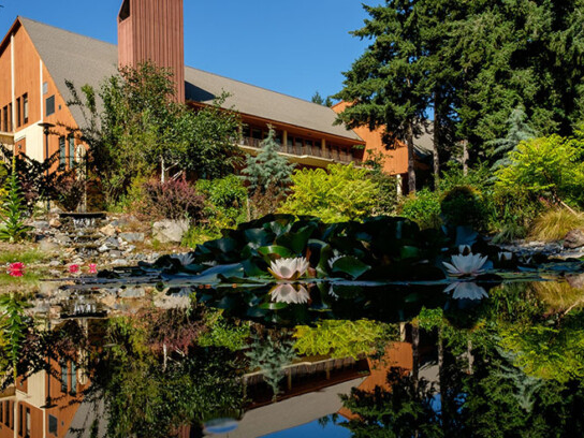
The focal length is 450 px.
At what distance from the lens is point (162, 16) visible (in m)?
16.2

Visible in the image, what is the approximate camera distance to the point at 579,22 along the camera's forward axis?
1460 cm

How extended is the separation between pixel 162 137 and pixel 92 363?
12.7 m

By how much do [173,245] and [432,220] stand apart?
22.1 ft

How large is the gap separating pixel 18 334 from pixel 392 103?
56.7ft

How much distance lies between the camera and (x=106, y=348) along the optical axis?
1.02m

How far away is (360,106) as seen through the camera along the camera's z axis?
691 inches

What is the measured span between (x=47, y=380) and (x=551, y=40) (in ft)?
56.8

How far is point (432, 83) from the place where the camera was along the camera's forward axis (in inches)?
657

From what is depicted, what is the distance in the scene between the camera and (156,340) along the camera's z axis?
1139mm

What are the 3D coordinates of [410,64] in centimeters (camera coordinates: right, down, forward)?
(426, -557, 1678)

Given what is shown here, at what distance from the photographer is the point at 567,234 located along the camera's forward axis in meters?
9.20

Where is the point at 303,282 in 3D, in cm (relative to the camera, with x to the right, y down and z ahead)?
(6, 38, 271)

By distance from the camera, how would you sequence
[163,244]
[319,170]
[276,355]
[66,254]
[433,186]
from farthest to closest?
[433,186], [319,170], [163,244], [66,254], [276,355]

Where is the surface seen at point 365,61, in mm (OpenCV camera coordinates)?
(2793, -6042, 17684)

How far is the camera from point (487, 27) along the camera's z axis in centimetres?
1544

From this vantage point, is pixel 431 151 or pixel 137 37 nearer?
pixel 137 37

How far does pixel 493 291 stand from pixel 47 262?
21.7ft

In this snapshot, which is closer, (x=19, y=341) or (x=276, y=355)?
(x=276, y=355)

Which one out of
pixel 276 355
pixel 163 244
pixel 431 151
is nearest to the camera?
pixel 276 355

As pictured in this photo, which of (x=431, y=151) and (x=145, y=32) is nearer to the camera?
(x=145, y=32)

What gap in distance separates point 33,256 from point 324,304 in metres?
6.51

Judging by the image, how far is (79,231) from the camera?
30.9 ft
